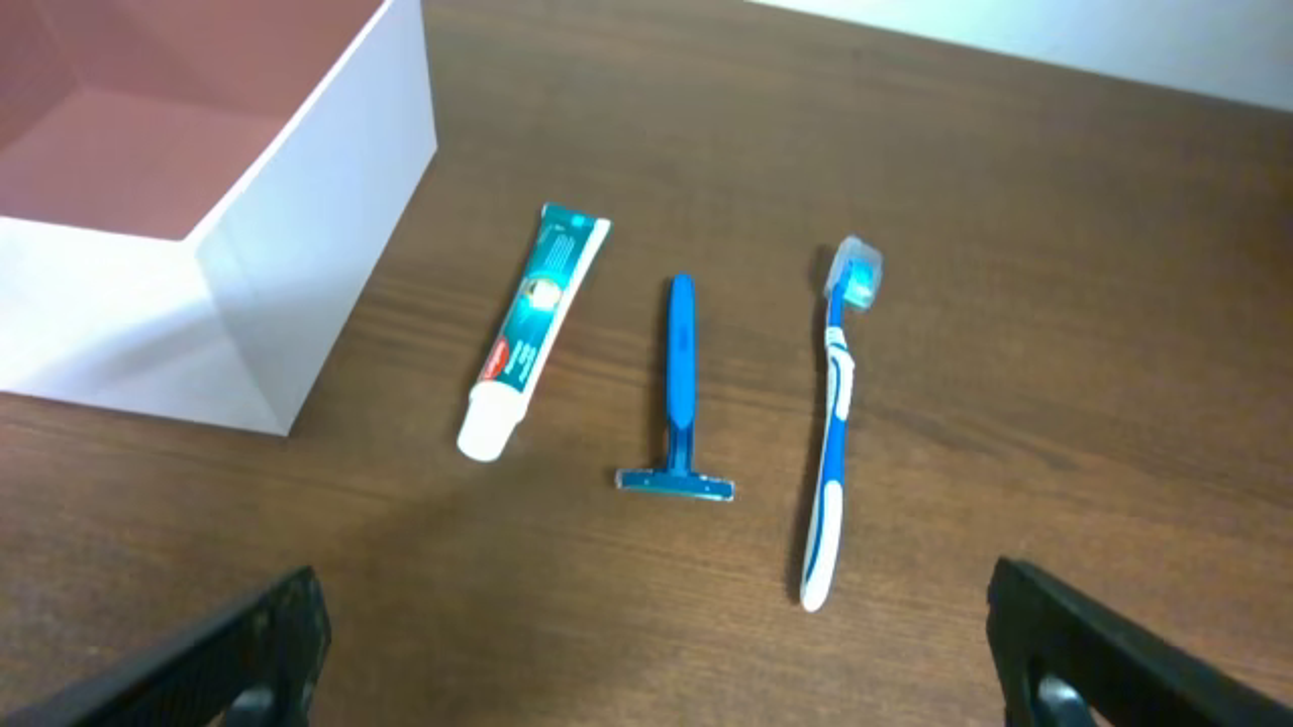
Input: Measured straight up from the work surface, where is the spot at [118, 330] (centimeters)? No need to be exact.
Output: Around 5 centimetres
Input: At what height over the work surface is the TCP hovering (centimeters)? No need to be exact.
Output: Around 12 centimetres
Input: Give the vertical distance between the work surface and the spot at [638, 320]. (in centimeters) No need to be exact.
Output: Around 0 centimetres
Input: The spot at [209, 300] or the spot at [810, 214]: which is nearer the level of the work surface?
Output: The spot at [810, 214]
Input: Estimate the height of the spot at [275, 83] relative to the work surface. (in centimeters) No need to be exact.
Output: Around 2 centimetres
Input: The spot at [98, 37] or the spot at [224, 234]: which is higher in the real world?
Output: The spot at [224, 234]
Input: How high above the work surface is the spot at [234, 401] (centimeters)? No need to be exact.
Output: Around 2 centimetres
